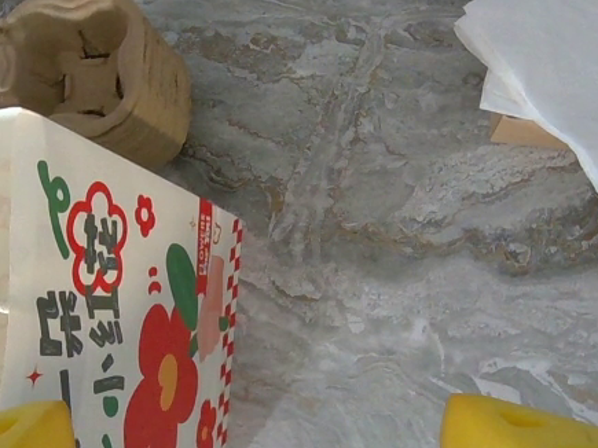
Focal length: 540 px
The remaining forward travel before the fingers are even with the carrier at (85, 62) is 34 cm.
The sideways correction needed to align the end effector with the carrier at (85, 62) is 12 cm left.
